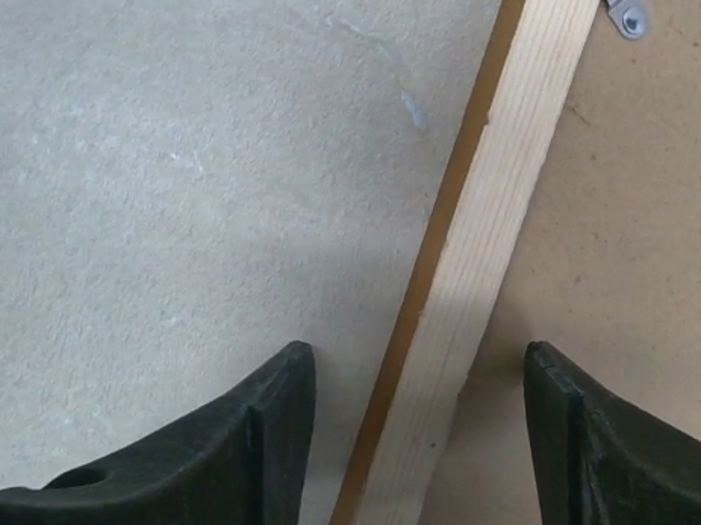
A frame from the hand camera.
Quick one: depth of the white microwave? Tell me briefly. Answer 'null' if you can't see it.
null

